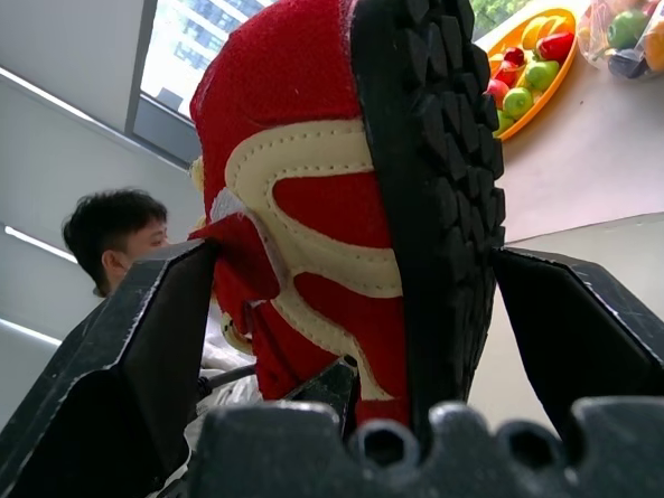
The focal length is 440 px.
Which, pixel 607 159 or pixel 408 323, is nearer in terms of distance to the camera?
pixel 408 323

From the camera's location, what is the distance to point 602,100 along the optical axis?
40.1cm

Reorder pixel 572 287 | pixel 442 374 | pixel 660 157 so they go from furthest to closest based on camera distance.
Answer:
pixel 660 157 → pixel 442 374 → pixel 572 287

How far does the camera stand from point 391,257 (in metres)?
0.088

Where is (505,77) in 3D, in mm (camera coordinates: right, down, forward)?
(213, -210, 542)

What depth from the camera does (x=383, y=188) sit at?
0.084 meters

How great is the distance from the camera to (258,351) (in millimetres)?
125

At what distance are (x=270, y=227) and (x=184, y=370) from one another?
0.121 ft

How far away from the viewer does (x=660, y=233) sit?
0.294m

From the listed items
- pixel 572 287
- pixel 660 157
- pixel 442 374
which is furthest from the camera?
pixel 660 157

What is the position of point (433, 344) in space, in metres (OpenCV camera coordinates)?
(0.021, 0.020, 0.093)

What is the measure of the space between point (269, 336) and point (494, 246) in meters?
0.065

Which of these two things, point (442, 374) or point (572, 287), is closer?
point (572, 287)

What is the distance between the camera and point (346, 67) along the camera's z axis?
0.080 m

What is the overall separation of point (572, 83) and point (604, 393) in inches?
18.49

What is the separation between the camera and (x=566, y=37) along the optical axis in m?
0.480

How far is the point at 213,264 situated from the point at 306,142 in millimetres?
40

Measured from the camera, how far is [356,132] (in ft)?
0.270

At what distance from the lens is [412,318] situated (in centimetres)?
9.2

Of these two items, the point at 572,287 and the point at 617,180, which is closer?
the point at 572,287

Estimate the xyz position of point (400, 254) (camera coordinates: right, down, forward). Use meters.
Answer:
(0.013, 0.001, 0.087)

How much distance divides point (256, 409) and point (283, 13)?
0.240 ft
